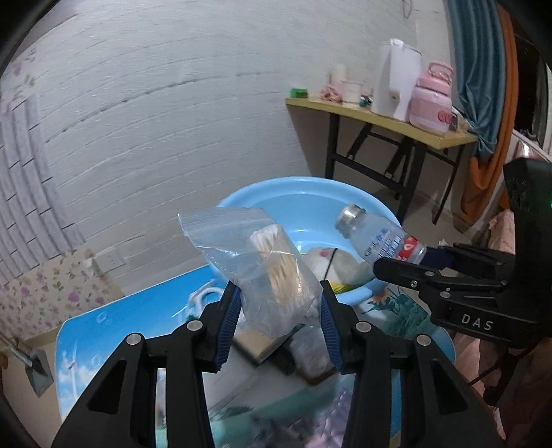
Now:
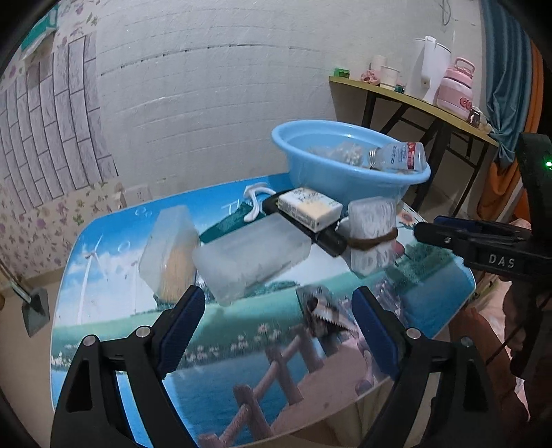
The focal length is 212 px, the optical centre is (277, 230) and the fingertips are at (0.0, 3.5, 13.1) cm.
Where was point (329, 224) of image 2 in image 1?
[275, 349]
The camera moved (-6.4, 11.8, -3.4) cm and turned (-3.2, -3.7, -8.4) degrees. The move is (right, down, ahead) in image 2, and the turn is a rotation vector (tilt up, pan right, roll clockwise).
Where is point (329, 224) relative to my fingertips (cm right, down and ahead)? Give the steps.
Match in image 1: (275, 349)
Lens distortion: too large to triangulate
Estimated depth ≈ 23.9 cm
Right of the camera ≈ 6.1 cm
Down from the camera ≈ -0.7 cm
Offset = (right, down, depth) - fingertips = (6.1, -0.7, 23.9) - (0.0, 3.5, 13.1) = (6.1, -4.2, 10.8) cm
Would the fingertips close on that exact spot? no
